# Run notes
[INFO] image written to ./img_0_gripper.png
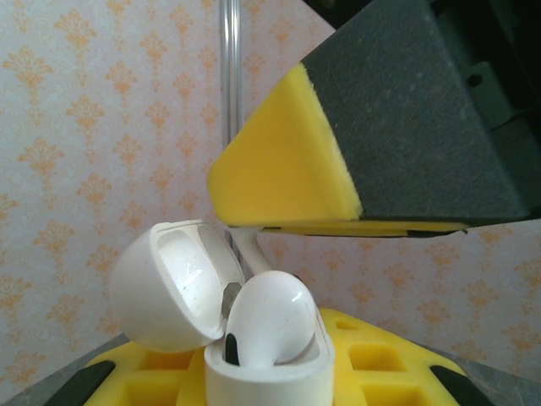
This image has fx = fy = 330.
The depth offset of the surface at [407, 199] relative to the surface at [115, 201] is -52.6 cm.
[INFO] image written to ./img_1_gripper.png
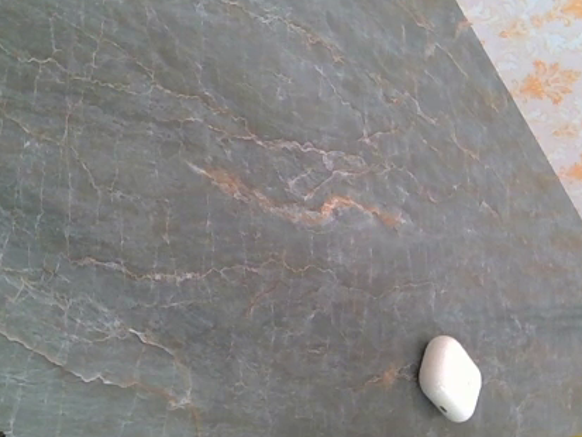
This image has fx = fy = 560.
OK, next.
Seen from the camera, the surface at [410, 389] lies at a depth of 35.7 cm.
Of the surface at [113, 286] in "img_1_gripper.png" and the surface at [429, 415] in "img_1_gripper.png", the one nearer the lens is the surface at [113, 286] in "img_1_gripper.png".
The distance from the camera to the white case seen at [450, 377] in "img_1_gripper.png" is 35.8 cm.
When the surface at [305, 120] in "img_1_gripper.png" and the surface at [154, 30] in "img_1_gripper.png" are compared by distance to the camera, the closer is the surface at [154, 30] in "img_1_gripper.png".
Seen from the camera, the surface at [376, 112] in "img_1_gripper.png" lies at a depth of 37.5 cm.
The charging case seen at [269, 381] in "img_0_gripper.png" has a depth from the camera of 4.7 cm.
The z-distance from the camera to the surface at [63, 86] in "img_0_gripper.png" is 49.3 cm.
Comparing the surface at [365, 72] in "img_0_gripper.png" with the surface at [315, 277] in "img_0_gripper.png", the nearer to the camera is the surface at [365, 72] in "img_0_gripper.png".
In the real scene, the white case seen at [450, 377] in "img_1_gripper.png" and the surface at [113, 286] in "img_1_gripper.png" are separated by 24.0 cm, point to point.
